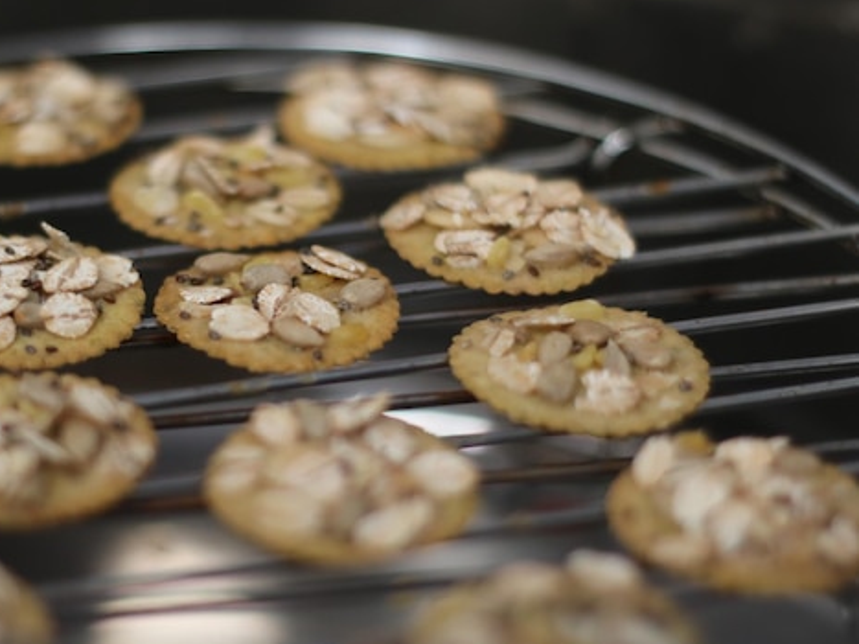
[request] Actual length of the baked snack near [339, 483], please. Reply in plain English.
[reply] It measures roughly 47 millimetres.
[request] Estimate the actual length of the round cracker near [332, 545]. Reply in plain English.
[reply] It's 47 millimetres long.
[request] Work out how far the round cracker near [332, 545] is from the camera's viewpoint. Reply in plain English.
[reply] It's about 351 millimetres away.
